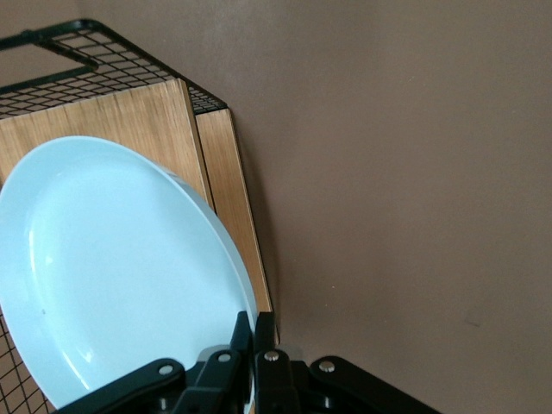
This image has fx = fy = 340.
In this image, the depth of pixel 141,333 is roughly 20 cm.
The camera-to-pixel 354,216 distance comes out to 39 cm.
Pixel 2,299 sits 20 cm from the camera.
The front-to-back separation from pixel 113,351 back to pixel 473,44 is 14 cm.
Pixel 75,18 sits 38 cm from the camera.
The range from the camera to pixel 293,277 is 41 cm.
